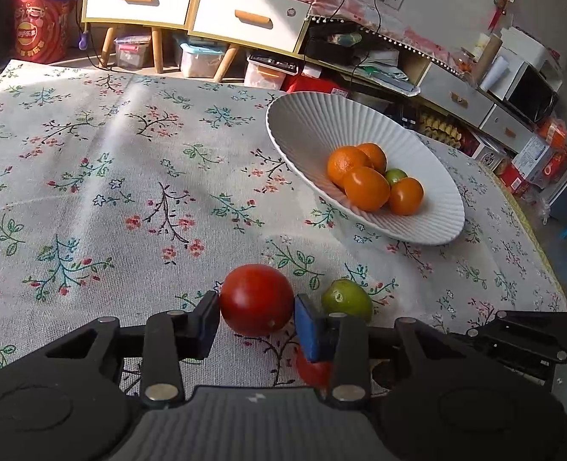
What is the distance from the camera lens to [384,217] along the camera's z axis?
0.250 meters

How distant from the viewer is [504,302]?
26.3cm

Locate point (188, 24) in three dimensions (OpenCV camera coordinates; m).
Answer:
(-0.296, -0.673, 0.846)

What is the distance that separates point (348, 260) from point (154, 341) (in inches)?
6.73

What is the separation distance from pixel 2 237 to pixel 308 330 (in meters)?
0.189

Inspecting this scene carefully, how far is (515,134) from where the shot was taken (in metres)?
1.359

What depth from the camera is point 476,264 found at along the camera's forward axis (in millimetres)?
289

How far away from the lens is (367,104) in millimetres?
1212

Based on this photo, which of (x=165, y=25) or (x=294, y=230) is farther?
(x=165, y=25)

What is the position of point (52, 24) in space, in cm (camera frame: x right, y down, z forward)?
(-81.5, -75.5, 73.2)

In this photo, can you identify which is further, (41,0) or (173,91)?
(41,0)

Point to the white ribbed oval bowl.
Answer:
(308, 123)

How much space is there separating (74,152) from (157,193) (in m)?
0.084

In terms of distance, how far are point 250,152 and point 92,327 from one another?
221 mm

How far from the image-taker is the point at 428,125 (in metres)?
1.307

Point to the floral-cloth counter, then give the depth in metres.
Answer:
[95,191], 0.188 metres

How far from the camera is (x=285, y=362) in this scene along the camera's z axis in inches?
6.54

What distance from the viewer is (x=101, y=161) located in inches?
8.10

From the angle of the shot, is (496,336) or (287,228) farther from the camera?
(287,228)
